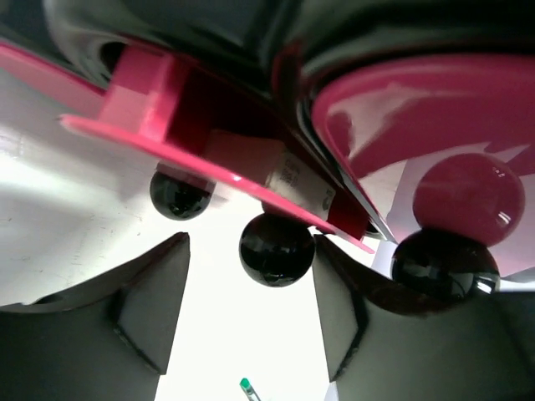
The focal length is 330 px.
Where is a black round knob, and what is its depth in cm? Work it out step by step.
Location: (277, 249)
Edges: (240, 241), (311, 261)
Size in the image = √((311 - 240)² + (261 - 241)²) = 74 px
Real size ≈ 2.8 cm
Distance from the camera = focal length × real size / size in the image = 330 × 2.8 / 74 = 12.5 cm
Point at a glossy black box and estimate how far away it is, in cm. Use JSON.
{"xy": [209, 33], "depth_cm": 4.8}
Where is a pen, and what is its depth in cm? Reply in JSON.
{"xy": [248, 387], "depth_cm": 37.7}
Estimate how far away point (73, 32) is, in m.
0.063
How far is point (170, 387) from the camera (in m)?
0.260
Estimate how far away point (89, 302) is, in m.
0.070
